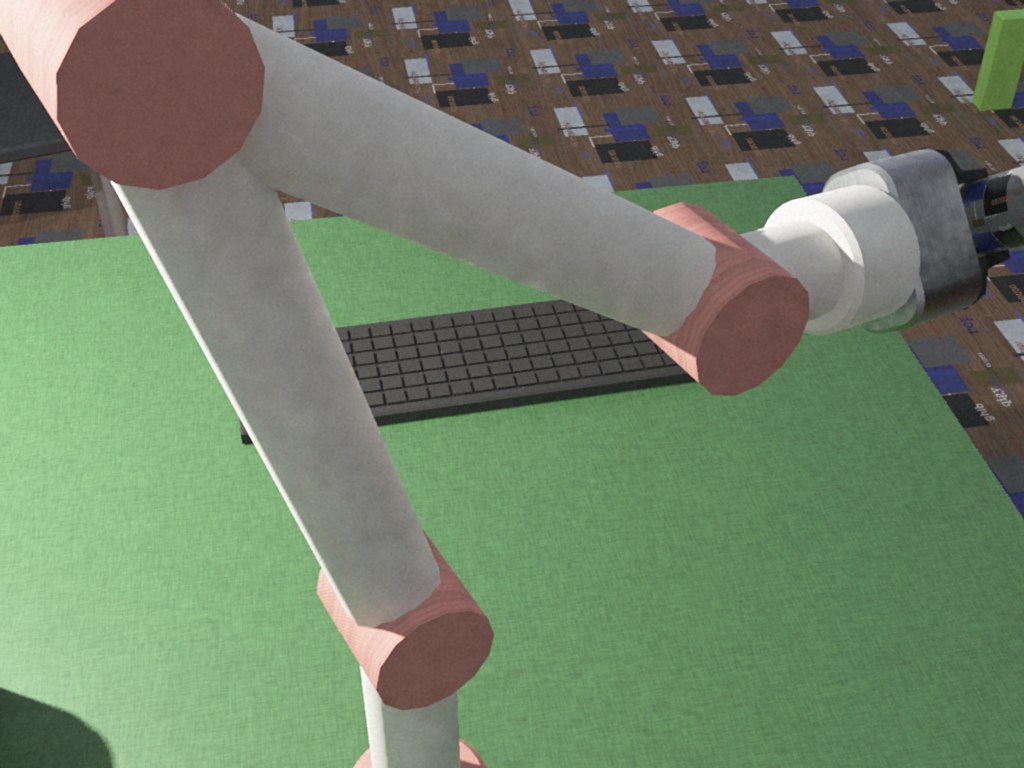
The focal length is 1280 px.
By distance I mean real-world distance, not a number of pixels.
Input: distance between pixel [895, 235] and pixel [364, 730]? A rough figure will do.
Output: Approx. 467 mm.
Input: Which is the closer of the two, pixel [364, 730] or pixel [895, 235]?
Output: Pixel [895, 235].
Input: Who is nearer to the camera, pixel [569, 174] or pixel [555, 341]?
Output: Pixel [569, 174].
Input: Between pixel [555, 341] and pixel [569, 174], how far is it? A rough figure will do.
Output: Approx. 601 mm.
